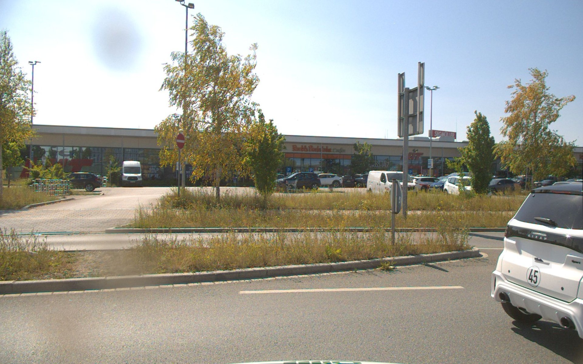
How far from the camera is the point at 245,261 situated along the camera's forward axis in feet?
23.6

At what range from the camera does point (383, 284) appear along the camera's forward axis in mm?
6708

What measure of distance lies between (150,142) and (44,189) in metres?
36.8

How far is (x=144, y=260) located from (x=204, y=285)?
50.9 inches

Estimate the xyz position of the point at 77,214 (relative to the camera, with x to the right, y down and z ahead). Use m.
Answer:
(-7.23, 1.10, 16.18)

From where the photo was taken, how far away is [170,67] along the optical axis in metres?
22.1

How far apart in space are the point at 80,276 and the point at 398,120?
39.7ft

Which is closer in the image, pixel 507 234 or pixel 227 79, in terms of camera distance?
pixel 507 234

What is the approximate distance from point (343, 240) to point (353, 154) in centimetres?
5898

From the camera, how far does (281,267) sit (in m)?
7.08

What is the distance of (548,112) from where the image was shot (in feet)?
75.1

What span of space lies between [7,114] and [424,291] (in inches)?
782

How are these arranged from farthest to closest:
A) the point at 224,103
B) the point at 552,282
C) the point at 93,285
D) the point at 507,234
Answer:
the point at 224,103 > the point at 93,285 > the point at 507,234 > the point at 552,282

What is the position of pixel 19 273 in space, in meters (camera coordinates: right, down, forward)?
(-3.69, 1.20, 6.54)

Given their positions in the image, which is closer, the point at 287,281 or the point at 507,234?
the point at 507,234

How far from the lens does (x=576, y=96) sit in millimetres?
22579

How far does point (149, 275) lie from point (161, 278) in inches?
6.9

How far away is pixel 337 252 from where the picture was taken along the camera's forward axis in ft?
25.6

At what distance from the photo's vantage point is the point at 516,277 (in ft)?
13.2

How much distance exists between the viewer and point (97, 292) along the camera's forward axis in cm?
601

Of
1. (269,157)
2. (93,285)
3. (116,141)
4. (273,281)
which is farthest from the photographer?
(116,141)

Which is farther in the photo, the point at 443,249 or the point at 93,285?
the point at 443,249

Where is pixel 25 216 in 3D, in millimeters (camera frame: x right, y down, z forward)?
(-8523, 1118, 15442)
